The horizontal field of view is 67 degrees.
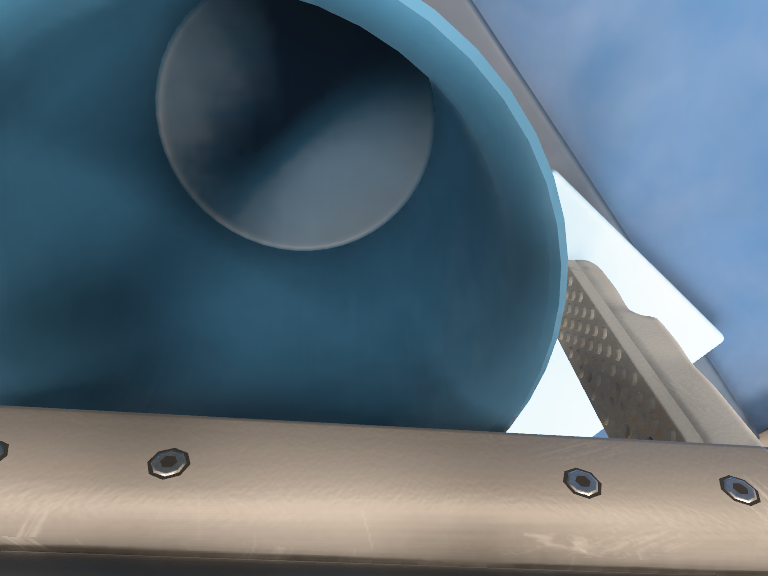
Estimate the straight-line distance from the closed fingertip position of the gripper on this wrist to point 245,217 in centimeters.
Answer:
3.9

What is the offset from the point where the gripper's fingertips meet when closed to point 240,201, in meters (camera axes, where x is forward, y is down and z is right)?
(0.004, -0.021, -0.036)

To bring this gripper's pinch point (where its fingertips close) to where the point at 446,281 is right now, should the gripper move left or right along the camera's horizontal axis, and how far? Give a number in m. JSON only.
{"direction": "right", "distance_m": 0.018}

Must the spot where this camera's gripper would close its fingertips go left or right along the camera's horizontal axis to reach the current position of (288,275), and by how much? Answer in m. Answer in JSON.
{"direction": "left", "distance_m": 0.021}

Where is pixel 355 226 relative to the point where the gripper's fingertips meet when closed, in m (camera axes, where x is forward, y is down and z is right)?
(0.009, -0.015, -0.003)

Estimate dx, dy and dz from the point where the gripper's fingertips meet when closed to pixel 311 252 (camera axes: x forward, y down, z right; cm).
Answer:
(1.1, -0.7, -1.6)

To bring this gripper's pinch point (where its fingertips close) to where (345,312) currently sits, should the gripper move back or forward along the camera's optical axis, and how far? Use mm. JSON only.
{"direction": "back", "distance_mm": 23}

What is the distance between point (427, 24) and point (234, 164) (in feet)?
0.38

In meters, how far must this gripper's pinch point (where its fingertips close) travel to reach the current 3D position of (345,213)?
0.02

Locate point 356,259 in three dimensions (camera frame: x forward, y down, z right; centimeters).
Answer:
(16.3, -0.8, -0.8)

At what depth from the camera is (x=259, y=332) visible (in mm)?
136

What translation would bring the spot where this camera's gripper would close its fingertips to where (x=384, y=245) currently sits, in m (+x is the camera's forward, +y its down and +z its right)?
(-0.003, -0.008, 0.006)

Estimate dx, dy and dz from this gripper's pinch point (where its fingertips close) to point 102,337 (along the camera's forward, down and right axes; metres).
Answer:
(-0.057, 0.013, -0.046)

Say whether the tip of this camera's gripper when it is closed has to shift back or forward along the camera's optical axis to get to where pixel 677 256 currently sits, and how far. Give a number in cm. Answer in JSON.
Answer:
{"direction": "forward", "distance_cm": 2.2}

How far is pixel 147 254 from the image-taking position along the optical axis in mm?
132

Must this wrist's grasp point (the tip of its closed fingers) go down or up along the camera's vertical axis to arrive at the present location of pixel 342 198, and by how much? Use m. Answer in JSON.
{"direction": "up", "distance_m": 0.022}

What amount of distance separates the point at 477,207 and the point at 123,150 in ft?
0.28

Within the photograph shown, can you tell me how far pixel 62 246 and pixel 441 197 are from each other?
80mm

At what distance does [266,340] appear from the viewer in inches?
5.26

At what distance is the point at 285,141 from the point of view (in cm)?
15.9
